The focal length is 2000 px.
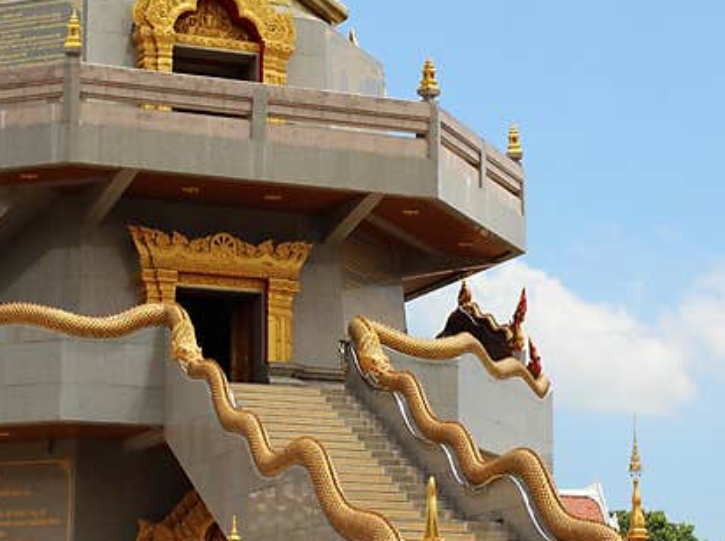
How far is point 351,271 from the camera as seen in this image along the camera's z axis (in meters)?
29.9

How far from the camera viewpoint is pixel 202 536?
88.9 ft

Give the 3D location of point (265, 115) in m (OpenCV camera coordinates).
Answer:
(-1.31, -2.10, 27.24)

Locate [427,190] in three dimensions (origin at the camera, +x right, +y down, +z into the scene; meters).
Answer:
(0.90, -1.10, 27.66)

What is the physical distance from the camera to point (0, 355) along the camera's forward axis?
25.9 metres

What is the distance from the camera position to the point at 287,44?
1181 inches

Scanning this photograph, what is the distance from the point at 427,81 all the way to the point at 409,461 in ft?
20.4

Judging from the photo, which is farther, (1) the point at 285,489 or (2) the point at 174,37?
(2) the point at 174,37

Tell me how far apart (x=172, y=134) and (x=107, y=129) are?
0.86m

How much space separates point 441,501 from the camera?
79.3 feet

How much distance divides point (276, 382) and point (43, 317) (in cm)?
374

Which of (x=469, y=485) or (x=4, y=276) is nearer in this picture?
(x=469, y=485)

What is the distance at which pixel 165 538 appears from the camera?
26944mm

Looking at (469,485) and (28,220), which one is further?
(28,220)

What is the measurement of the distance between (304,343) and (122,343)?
366 centimetres

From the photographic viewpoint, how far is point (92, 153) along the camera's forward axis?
86.0ft

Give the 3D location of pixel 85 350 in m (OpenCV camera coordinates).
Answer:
(-3.55, 1.02, 25.71)

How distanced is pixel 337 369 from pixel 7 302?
4761 mm

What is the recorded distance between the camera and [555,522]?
22.5 meters

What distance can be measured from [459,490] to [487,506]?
531 mm

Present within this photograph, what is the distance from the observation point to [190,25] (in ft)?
97.3
